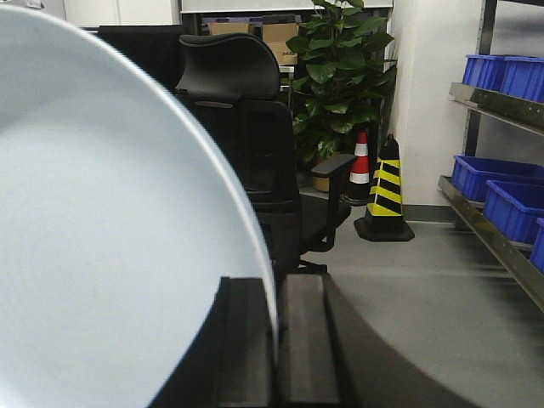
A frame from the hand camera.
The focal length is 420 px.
Question: What depth would a depth sensor at the camera report for the potted plant at (340, 69)?
(a) 9.0 meters
(b) 5.0 meters
(c) 2.8 meters
Answer: c

Question: Now find how far the potted plant at (340, 69) is from the spot at pixel (445, 161).
(a) 0.9 meters
(b) 1.3 meters
Answer: a

Question: Along the viewing direction, how far away is the spot at pixel (390, 208)?
(a) 7.8 meters
(b) 2.4 meters
(c) 4.4 meters
Answer: b

Question: Given the white plate at (103, 239) and the shelf at (497, 242), return the one closer to the camera.
(a) the white plate
(b) the shelf
Answer: a

Question: what depth is the spot at pixel (484, 373) at
(a) 1.5 meters
(b) 5.8 meters
(c) 2.9 meters
Answer: a

Question: Does the spot at pixel (499, 156) appear deeper in the image than the spot at pixel (337, 100)?
(a) No
(b) Yes
Answer: a

